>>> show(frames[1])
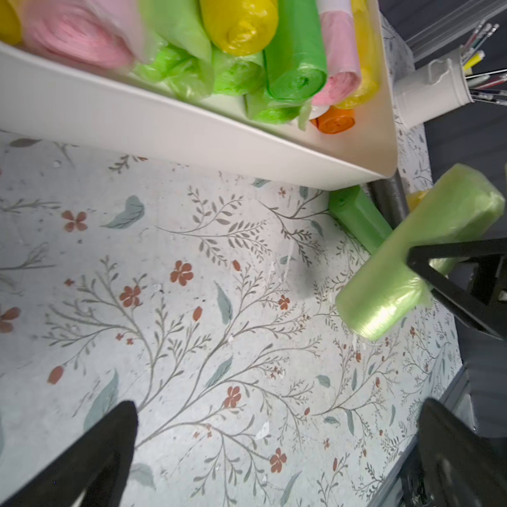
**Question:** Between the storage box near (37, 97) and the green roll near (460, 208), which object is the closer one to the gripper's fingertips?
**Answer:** The storage box.

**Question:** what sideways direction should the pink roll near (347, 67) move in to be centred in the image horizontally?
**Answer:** Left.

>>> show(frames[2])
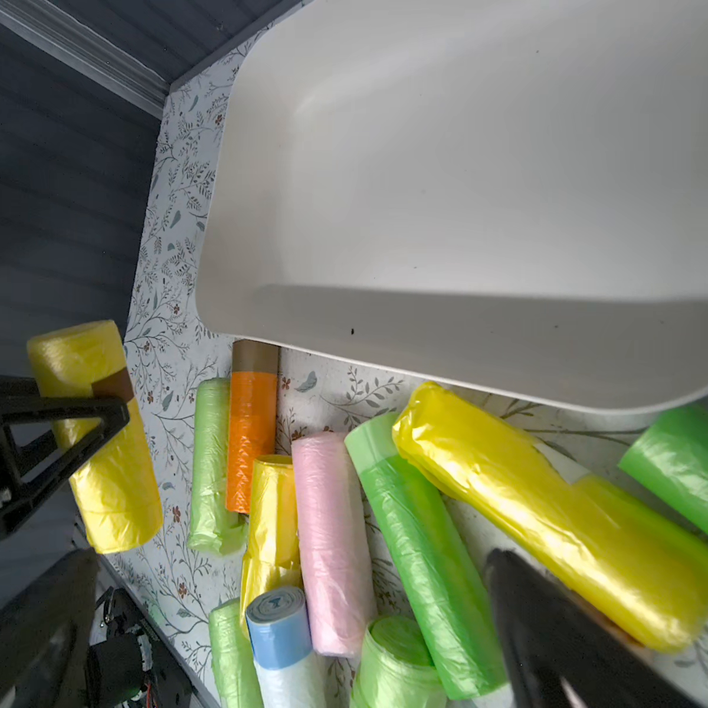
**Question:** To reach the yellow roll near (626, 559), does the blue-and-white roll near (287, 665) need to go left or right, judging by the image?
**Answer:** Right.

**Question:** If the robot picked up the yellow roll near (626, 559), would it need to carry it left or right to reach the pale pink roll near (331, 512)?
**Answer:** Left.

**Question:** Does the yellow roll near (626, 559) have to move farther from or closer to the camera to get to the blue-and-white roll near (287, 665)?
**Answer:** Farther.

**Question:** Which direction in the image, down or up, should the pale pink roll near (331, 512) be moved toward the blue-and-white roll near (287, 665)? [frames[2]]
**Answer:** Down.

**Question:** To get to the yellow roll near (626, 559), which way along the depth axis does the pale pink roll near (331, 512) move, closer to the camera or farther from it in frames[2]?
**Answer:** Closer.

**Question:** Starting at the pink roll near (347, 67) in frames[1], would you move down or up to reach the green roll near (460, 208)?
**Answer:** Down.

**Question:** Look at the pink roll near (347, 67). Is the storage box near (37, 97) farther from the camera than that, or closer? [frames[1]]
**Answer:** Closer.

